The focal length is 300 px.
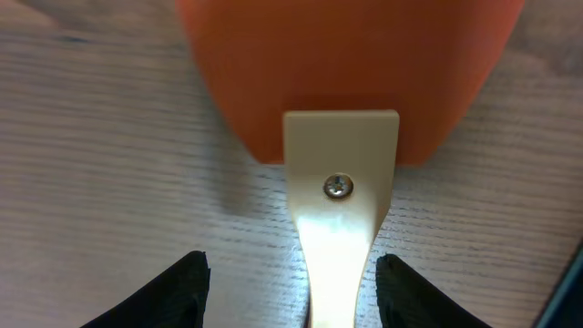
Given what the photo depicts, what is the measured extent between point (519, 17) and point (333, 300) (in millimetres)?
112

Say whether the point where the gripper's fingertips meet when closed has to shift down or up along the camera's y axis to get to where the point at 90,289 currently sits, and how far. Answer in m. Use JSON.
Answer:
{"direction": "down", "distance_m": 0.024}

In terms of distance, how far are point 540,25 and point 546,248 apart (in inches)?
3.31

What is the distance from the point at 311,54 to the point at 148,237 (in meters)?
0.100

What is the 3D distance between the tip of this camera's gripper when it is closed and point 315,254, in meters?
0.011

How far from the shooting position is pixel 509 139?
0.103 m

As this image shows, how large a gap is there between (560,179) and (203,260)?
0.129 m

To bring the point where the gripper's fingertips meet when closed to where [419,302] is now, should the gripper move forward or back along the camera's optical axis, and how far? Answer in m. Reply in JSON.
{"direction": "back", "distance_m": 0.031}

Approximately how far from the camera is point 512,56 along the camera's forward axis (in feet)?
0.311

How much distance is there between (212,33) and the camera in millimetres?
85

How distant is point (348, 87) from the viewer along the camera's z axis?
0.086 metres

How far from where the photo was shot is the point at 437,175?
0.109m

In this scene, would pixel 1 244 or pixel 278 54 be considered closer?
pixel 278 54

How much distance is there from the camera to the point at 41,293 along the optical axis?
0.458 feet

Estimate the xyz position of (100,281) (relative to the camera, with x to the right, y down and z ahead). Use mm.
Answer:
(-89, 54, 135)

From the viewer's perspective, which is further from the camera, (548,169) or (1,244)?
(1,244)

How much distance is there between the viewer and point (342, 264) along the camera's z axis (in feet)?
0.334

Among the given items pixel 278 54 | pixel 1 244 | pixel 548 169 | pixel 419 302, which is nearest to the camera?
pixel 419 302

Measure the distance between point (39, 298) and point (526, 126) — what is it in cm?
22.0

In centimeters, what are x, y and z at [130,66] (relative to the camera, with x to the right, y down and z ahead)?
(-5.7, -3.4, 10.2)

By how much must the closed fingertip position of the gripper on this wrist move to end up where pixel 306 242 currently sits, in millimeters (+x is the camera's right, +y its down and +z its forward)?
(5, -7, 4)

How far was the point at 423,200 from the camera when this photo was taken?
113mm

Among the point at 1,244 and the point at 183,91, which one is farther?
the point at 1,244

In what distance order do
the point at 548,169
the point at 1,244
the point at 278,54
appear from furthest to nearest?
the point at 1,244
the point at 548,169
the point at 278,54

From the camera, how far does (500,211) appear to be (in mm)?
112

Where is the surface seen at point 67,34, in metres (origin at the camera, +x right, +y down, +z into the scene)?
(-0.077, -0.045, 0.100)

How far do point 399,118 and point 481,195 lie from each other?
5.2 cm
